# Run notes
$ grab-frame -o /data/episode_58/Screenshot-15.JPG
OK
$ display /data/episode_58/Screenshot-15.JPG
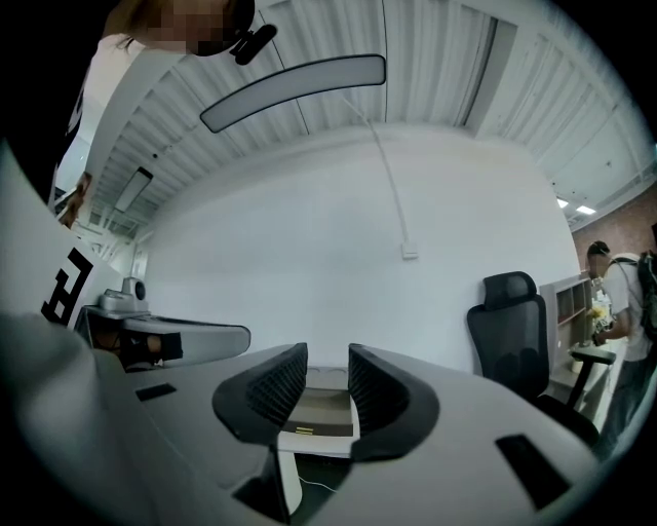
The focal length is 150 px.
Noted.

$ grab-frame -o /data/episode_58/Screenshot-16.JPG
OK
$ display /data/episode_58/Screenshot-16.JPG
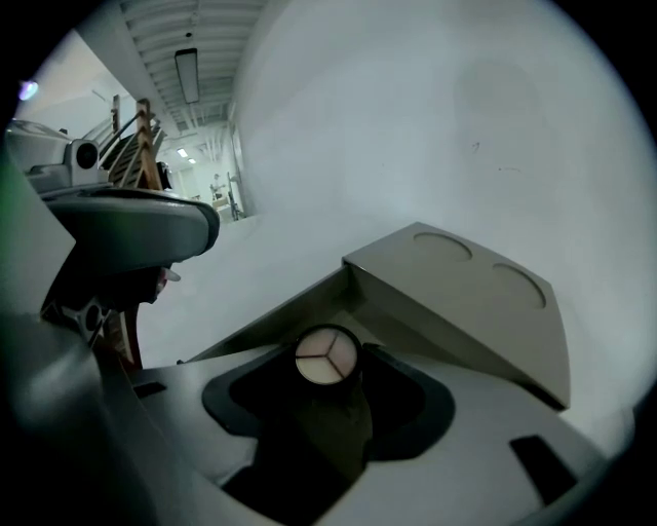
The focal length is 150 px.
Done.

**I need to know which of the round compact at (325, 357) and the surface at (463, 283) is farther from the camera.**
the surface at (463, 283)

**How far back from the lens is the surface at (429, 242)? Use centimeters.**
18.5 centimeters

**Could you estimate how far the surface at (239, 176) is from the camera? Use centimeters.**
232.8 centimeters

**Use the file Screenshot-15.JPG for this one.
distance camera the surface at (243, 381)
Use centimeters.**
5.1 centimeters

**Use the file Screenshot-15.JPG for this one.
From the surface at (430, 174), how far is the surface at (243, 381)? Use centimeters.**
135.6 centimeters

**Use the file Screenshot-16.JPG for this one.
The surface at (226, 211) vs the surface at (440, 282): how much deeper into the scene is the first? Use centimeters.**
301.7 centimeters

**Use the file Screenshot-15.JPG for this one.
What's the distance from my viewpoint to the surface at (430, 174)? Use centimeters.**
91.6 centimeters

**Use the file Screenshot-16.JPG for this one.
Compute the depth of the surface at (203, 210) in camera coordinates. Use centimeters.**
6.4 centimeters

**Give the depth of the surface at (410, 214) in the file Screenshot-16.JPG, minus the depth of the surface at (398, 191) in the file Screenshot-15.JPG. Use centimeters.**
-54.2 centimeters

